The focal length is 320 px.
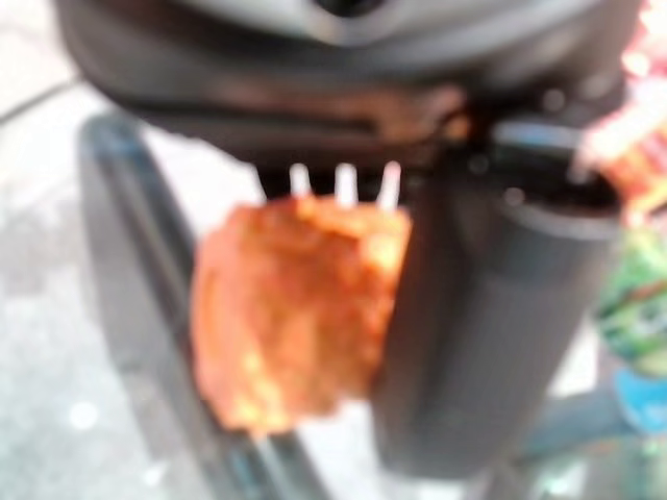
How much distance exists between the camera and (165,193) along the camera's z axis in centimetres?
17.1

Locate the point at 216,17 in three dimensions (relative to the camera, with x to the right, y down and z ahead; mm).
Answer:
(-17, -31, 40)

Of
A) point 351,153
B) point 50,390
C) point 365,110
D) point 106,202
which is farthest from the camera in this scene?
point 106,202

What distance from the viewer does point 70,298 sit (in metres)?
0.134

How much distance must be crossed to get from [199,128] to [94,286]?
0.391 ft

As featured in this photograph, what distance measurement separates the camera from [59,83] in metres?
0.177

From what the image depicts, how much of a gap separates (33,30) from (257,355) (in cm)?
25.7

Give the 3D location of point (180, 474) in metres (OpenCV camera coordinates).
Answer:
(-0.064, 0.082, 0.121)

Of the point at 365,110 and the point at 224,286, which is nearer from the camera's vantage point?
the point at 365,110

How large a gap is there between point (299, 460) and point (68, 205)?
160 millimetres

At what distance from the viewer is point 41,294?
131mm

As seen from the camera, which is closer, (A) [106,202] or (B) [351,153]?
(B) [351,153]

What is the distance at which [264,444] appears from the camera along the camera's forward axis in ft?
0.441

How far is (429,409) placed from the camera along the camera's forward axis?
2.48 inches

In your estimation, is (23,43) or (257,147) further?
(23,43)

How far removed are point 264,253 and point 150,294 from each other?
90 mm

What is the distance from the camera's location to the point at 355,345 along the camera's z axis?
80 millimetres

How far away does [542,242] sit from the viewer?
0.141 ft

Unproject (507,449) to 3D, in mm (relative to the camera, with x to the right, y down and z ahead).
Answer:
(32, 37, 63)

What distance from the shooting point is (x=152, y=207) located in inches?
6.46

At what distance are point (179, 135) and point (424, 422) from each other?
0.077 metres

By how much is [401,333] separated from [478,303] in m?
0.019

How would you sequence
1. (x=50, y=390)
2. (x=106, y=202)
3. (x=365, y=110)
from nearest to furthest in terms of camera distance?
(x=365, y=110) → (x=50, y=390) → (x=106, y=202)
